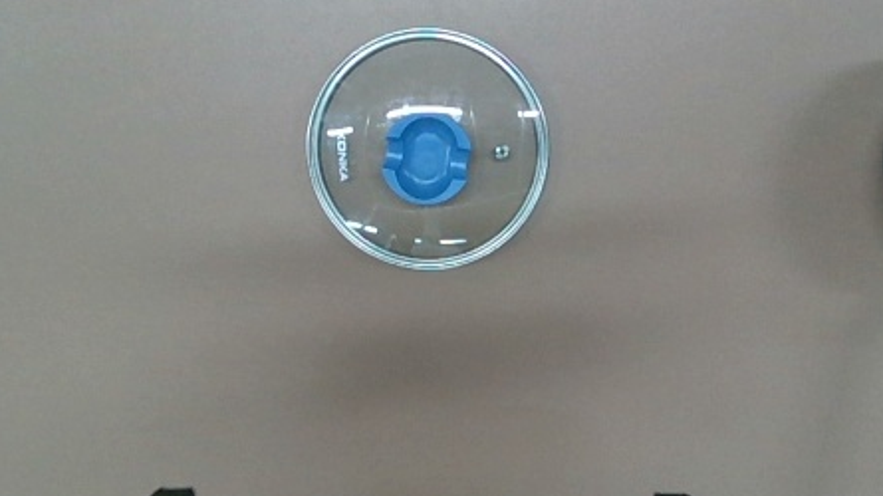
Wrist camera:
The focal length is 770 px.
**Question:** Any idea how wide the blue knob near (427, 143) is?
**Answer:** 5 centimeters

